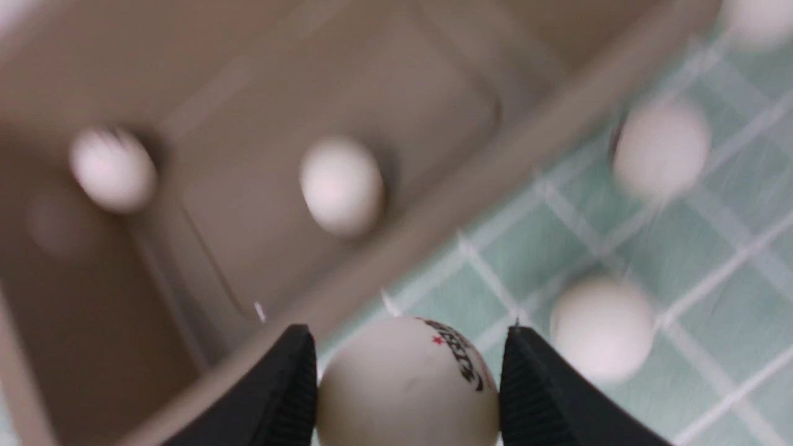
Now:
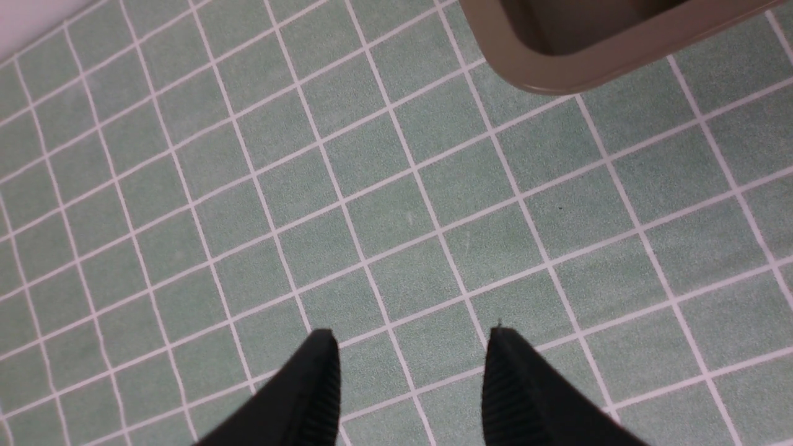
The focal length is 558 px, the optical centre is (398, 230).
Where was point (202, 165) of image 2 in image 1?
out of view
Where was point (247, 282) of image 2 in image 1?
out of view
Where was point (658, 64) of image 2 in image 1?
hidden
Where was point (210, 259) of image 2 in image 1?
out of view
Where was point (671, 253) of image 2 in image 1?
out of view
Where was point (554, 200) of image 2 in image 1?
out of view
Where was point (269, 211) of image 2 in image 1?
out of view
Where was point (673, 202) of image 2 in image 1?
out of view
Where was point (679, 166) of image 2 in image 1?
out of view
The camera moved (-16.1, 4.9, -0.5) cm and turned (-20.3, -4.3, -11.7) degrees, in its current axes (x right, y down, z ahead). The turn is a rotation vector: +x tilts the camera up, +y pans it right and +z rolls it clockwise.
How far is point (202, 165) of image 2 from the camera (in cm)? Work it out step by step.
Same point in image 1: out of view, so can't triangulate
Depth by eye ≈ 35.8 cm
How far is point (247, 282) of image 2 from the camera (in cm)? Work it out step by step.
Same point in image 1: out of view, so can't triangulate
Depth by eye ≈ 34.5 cm
